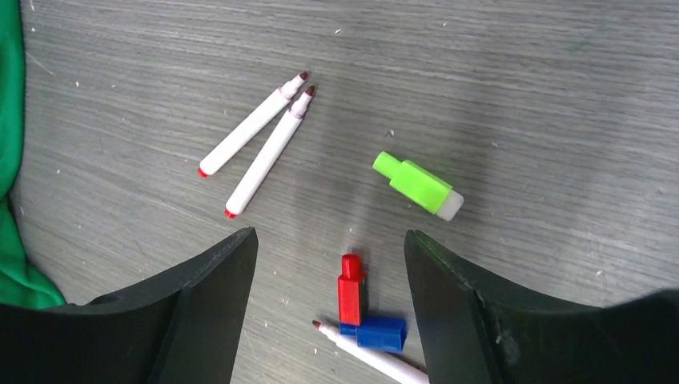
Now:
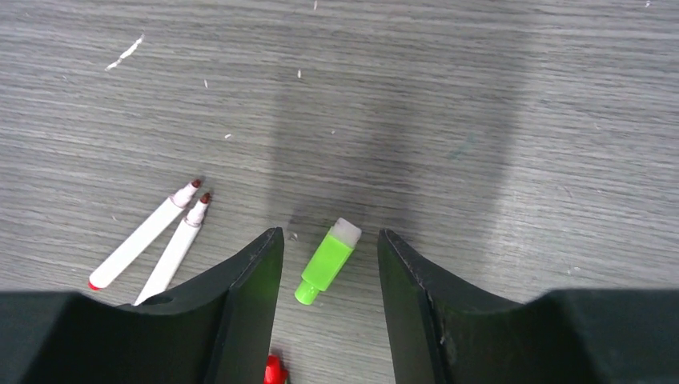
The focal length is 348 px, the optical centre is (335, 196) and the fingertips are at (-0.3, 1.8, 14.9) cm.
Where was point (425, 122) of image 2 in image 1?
[549, 9]
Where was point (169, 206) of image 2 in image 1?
[276, 97]
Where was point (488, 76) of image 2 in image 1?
out of view
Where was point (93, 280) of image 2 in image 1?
[202, 165]
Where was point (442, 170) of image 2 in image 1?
[561, 64]
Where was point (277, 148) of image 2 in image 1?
[385, 42]
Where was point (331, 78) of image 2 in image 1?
out of view
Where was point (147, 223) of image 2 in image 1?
[252, 116]
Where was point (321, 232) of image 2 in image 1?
[417, 130]
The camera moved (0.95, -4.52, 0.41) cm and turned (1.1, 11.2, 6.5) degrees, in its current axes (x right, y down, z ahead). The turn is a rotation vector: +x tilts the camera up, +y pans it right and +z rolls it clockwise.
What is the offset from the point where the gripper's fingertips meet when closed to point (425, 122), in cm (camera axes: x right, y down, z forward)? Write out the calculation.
In image 1: (549, 9)
Lens distortion: small
With the camera's turn undone = (549, 9) rotated by (-1.1, -11.2, -6.5) degrees = (444, 16)
Shift in y = 16 − 122 = -106 px
Pixels from centre = 16 − 196 = -180 px
Depth = (focal length × move down − pixels from centre × move ahead) ÷ shift = (348 × (-4.52) − (-180) × 0.41) ÷ (-106) = (-1572.96 − (-73.8)) ÷ (-106) = -1499.16 ÷ (-106) = 14.1 cm
Right of the camera = (x − centre x) × depth ÷ focal length = (425 − 335) × 14.1 ÷ 348 = 3.6 cm
Down from the camera = (y − centre y) × depth ÷ focal length = (122 − 196) × 14.1 ÷ 348 = -3.0 cm
From the fingertips = (right, down, depth) − fingertips = (3.6, -3.0, 14.1) − (-0.3, 1.8, 14.9) = (3.9, -4.8, -0.8) cm
Would the fingertips close on that exact spot? no
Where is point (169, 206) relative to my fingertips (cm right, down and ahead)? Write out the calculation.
In image 1: (276, 97)
Lens distortion: small
With the camera's turn undone = (276, 97) rotated by (-1.1, -11.2, -6.5) degrees = (192, 110)
Shift in y = 110 − 206 = -96 px
Pixels from centre = 110 − 196 = -86 px
Depth = (focal length × move down − pixels from centre × move ahead) ÷ shift = (348 × (-4.52) − (-86) × 0.41) ÷ (-96) = (-1572.96 − (-35.26)) ÷ (-96) = -1537.7 ÷ (-96) = 16.0 cm
Right of the camera = (x − centre x) × depth ÷ focal length = (169 − 335) × 16.0 ÷ 348 = -7.6 cm
Down from the camera = (y − centre y) × depth ÷ focal length = (206 − 196) × 16.0 ÷ 348 = 0.5 cm
From the fingertips = (right, down, depth) − fingertips = (-7.6, 0.5, 16.0) − (-0.3, 1.8, 14.9) = (-7.3, -1.3, 1.1) cm
Would the fingertips close on that exact spot? no
